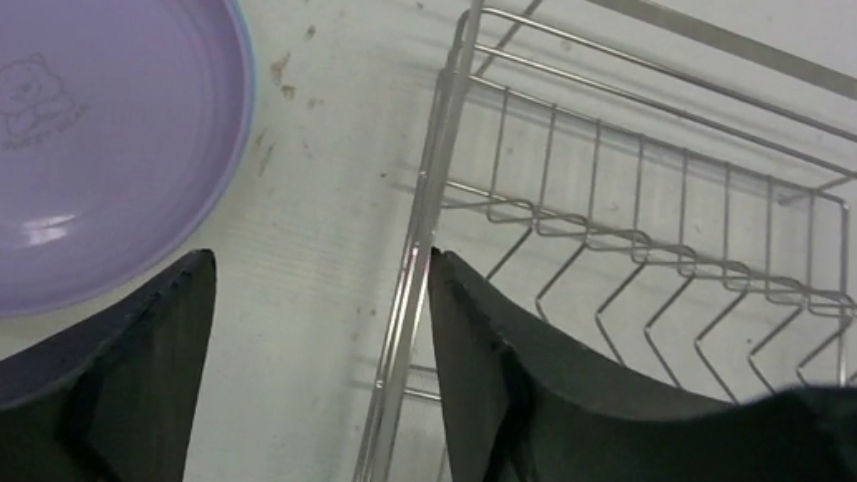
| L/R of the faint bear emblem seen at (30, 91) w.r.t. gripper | left |
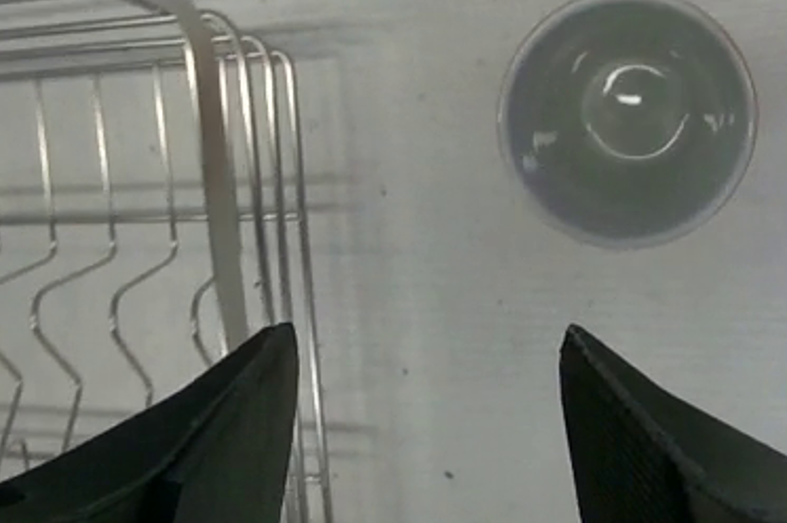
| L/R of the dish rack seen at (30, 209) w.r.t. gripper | left |
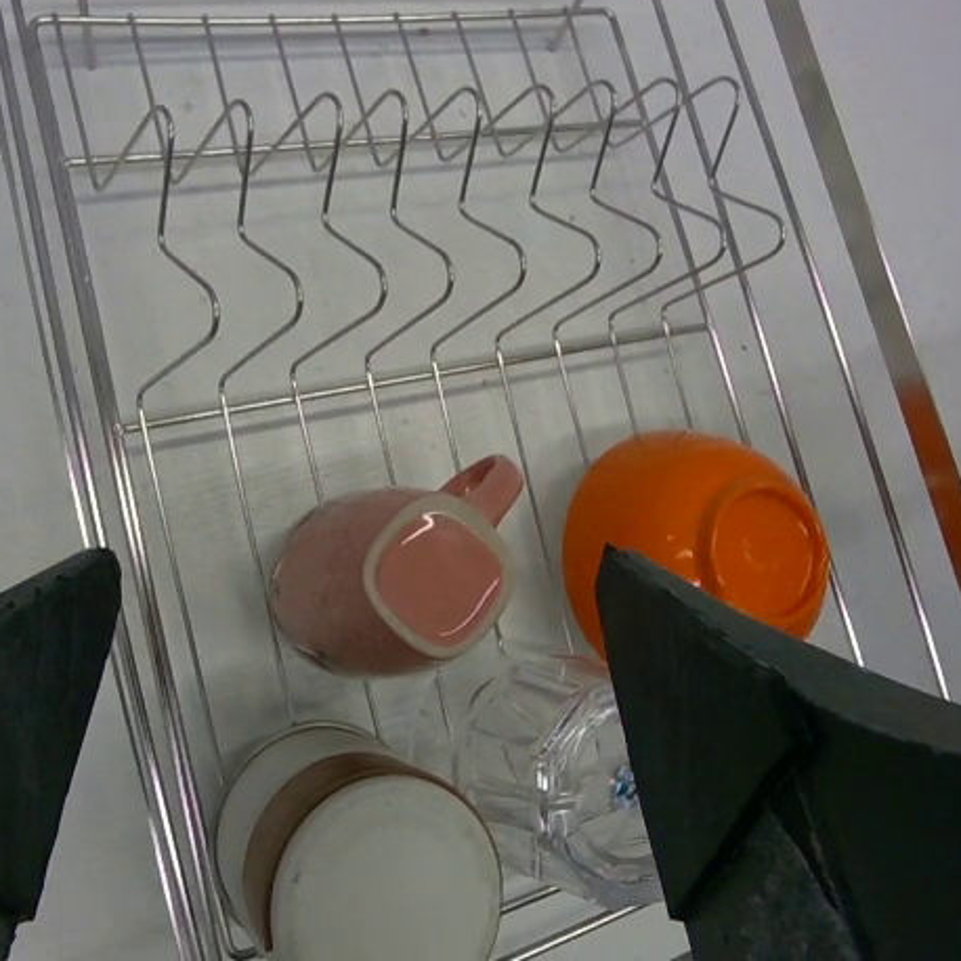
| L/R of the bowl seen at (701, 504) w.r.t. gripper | right |
